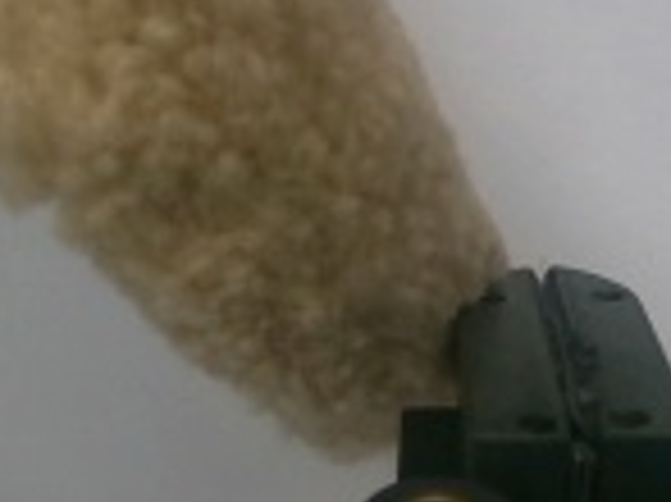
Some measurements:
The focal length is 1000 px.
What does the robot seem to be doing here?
Handling something soft and fluffy

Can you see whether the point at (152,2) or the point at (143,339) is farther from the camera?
the point at (143,339)

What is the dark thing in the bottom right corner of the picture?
A gripper's jaws

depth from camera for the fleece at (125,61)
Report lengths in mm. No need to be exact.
roughly 93 millimetres

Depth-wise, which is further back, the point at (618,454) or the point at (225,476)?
the point at (225,476)

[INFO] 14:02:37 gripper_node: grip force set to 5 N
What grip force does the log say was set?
5 N

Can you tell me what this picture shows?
A blurry close-up of a tan, fluffy piece of material against a plain pale grey background, with dark gripper jaws at the lower right.

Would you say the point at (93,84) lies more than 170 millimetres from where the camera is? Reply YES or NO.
NO

